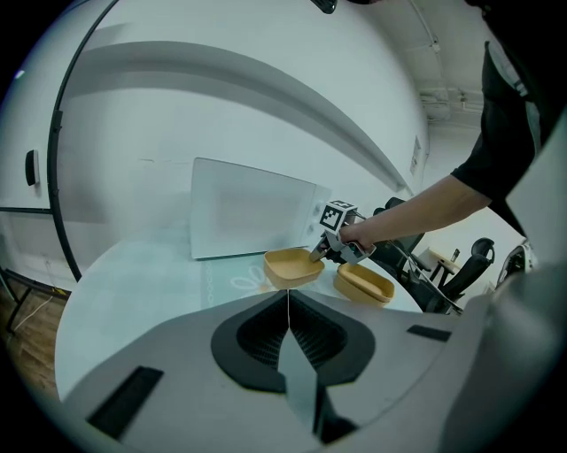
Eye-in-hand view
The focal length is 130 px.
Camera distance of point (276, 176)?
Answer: 336 millimetres
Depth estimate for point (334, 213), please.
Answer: 305 millimetres
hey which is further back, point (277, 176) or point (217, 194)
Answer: point (277, 176)
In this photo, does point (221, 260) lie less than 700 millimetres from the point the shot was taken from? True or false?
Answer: true
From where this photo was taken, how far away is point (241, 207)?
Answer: 318 millimetres
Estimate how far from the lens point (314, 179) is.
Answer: 874 millimetres
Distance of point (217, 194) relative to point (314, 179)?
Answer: 741 millimetres
